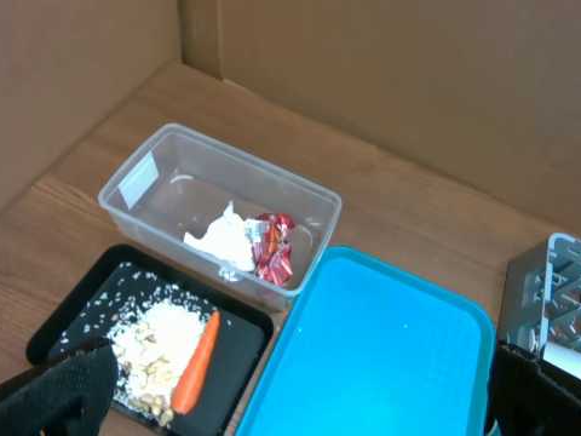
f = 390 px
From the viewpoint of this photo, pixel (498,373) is 9.0 centimeters away.
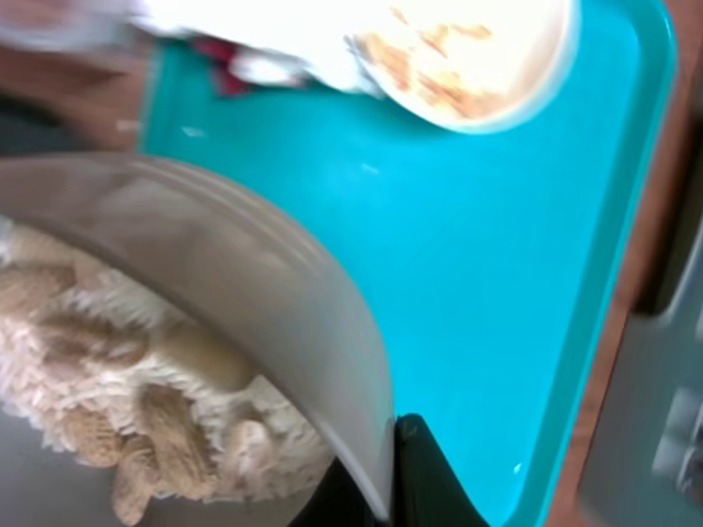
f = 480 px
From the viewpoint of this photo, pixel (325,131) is 27.9 centimeters away.
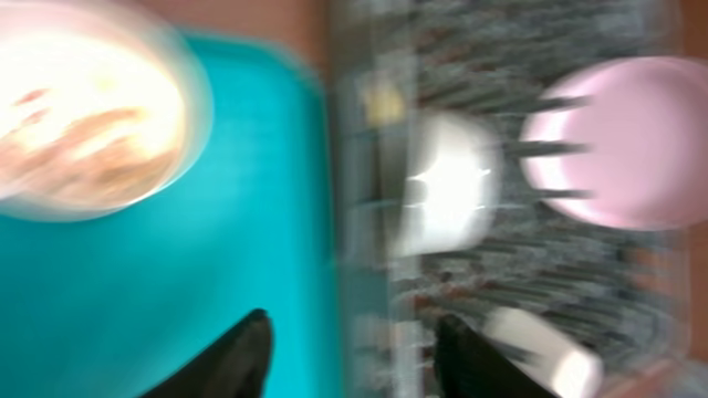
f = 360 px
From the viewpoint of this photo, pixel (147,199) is 25.7 centimeters away.
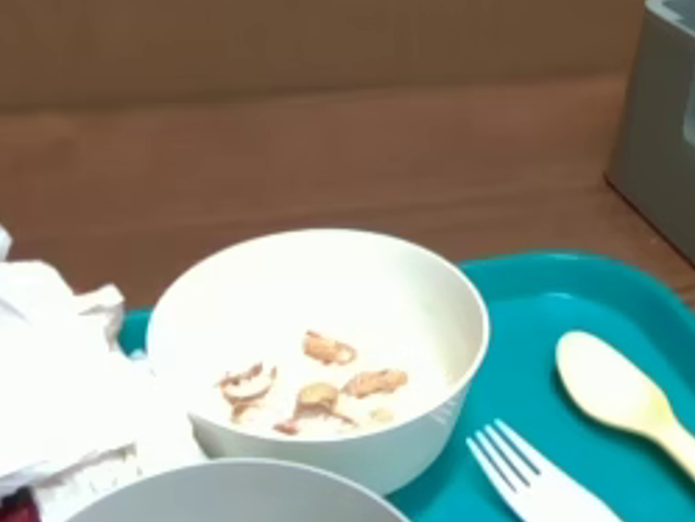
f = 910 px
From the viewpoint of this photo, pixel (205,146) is 55.7 centimeters away.
